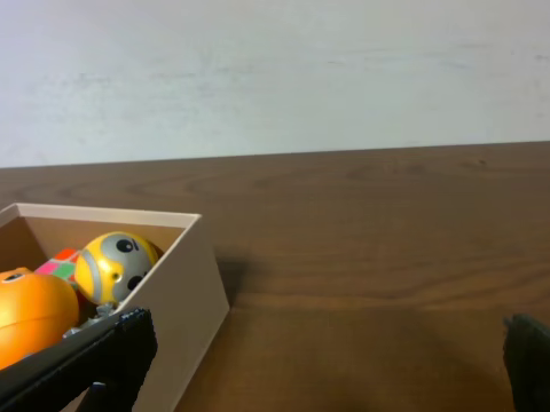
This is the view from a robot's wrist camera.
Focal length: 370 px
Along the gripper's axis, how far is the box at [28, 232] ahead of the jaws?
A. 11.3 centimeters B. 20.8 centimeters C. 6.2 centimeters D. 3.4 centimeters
B
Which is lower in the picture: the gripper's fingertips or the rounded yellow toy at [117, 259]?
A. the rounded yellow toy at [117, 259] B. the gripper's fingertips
B
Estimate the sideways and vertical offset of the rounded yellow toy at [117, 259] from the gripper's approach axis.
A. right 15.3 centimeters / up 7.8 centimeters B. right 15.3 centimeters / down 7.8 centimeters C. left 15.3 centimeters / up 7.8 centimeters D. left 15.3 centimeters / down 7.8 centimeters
D
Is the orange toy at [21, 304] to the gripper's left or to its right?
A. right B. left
B
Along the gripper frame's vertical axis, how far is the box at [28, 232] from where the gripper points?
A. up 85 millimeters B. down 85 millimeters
B
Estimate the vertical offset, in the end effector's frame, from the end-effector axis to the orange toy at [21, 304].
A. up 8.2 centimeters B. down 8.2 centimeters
B
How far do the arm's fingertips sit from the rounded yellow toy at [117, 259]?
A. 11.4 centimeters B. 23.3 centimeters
B
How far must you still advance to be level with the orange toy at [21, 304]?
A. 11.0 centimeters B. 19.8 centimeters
A
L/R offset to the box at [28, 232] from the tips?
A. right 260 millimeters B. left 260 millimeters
B
